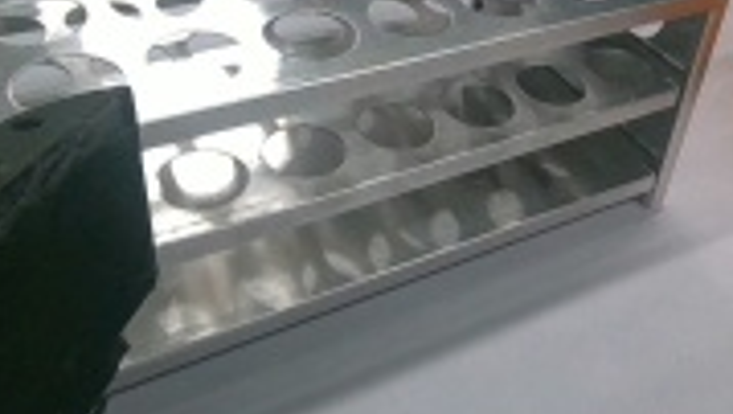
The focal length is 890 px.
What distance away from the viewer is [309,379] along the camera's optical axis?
209 mm

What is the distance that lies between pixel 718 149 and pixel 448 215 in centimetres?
11.5

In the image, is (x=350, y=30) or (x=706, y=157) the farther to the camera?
(x=706, y=157)

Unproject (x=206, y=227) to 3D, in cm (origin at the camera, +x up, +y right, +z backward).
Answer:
(-0.3, -3.0, -18.0)

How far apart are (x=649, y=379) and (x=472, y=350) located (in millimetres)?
43

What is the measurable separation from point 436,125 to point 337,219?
0.032 m

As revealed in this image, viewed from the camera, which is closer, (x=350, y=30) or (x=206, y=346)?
(x=350, y=30)

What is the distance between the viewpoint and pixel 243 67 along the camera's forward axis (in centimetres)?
17.3

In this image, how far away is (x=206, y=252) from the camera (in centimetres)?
18.2

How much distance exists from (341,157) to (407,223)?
3.1 centimetres

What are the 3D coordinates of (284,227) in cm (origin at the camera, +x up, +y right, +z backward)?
(-0.4, -1.6, -18.9)

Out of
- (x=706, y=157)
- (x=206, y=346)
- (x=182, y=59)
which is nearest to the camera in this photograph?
(x=182, y=59)

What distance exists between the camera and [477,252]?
234 mm

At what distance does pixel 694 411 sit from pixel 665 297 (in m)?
0.036

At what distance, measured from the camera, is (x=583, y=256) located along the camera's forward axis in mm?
242

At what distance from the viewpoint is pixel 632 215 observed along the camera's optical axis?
0.257 meters

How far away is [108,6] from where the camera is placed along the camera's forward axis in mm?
187

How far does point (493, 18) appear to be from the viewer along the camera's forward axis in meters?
0.192

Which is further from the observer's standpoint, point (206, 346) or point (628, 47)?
point (628, 47)

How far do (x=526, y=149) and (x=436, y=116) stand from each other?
24mm

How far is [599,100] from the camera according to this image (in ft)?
0.714

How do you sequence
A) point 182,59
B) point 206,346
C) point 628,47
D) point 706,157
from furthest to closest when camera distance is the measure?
1. point 706,157
2. point 628,47
3. point 206,346
4. point 182,59

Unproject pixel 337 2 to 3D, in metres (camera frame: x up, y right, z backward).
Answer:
(0.044, -0.006, -0.192)
